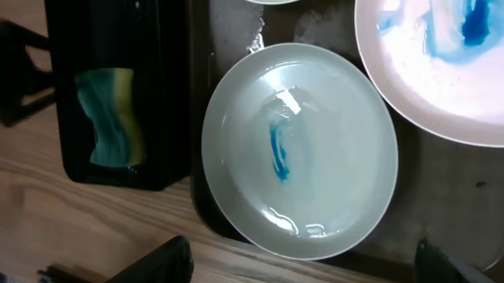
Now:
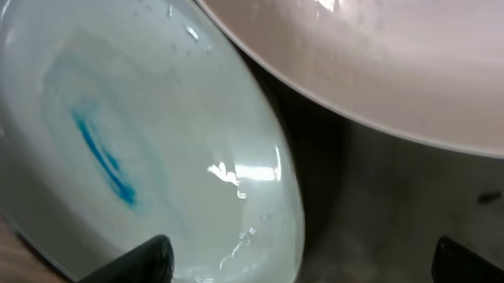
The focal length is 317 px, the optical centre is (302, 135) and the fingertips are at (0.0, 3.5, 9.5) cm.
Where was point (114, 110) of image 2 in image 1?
[297, 127]
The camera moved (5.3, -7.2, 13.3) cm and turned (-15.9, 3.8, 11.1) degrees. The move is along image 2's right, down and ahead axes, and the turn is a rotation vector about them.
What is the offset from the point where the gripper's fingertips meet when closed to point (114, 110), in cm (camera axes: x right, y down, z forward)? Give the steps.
Same point in image 1: (297, 127)
Lens distortion: small
Corrected for the turn = (297, 127) rotated by (15.9, -3.8, -11.1) degrees = (265, 40)
Shift in x = 265 - 114 = 151 px
Pixels from centre = 265 - 302 = -37 px
Depth = (focal length * move right - pixels from centre * move ahead) / shift = (317 * 5.3 - (-37) * 13.3) / 151 = (1680.1 - (-492.1)) / 151 = 2172.2 / 151 = 14.4 cm
Right of the camera = (x - centre x) * depth / focal length = (114 - 302) * 14.4 / 317 = -8.5 cm
Down from the camera = (y - centre y) * depth / focal length = (110 - 135) * 14.4 / 317 = -1.1 cm
Offset = (right, down, depth) - fingertips = (-8.5, -1.1, 14.4) - (0.0, 3.5, 9.5) = (-8.5, -4.6, 4.9) cm
Between the fingers? no
